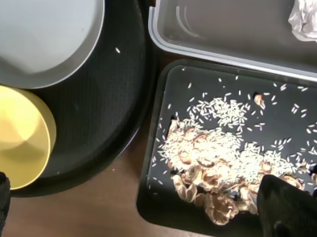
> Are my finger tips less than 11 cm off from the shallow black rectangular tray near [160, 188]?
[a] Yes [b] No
b
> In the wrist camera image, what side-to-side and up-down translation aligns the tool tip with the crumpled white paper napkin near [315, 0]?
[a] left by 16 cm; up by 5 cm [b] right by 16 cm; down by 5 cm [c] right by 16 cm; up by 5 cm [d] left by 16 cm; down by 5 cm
c
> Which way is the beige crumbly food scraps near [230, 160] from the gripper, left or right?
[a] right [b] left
a
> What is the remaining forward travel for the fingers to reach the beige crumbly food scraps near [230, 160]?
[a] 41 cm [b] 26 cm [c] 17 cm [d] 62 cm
c
